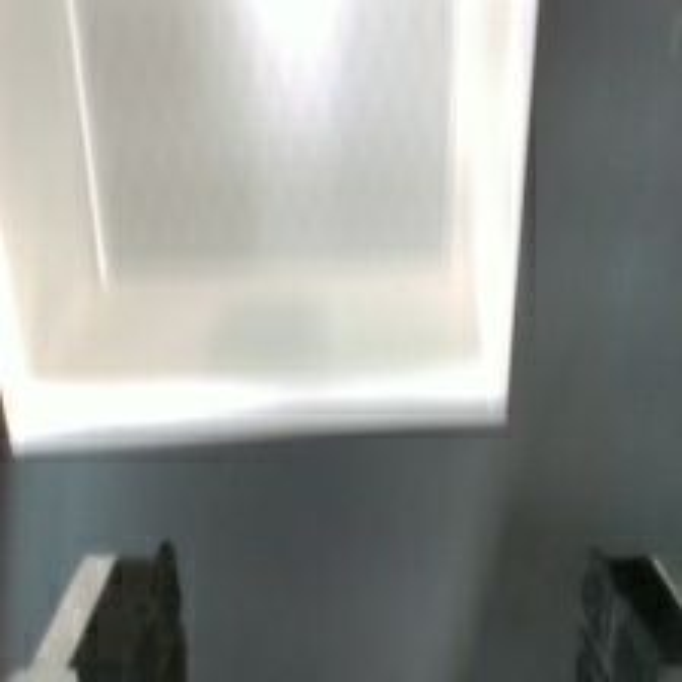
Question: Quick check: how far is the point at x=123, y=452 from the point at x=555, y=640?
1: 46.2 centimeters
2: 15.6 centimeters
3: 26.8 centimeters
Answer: 2

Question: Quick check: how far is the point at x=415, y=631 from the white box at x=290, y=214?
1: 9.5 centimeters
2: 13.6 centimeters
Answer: 1

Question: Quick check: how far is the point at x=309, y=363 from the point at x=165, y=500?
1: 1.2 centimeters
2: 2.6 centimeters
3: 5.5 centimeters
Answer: 3

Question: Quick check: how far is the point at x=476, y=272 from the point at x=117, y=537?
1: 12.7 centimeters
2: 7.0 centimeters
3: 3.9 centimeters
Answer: 1

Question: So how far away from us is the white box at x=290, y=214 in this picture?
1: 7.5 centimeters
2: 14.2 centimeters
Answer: 2

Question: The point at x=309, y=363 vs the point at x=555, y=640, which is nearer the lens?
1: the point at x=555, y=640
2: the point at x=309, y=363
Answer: 2

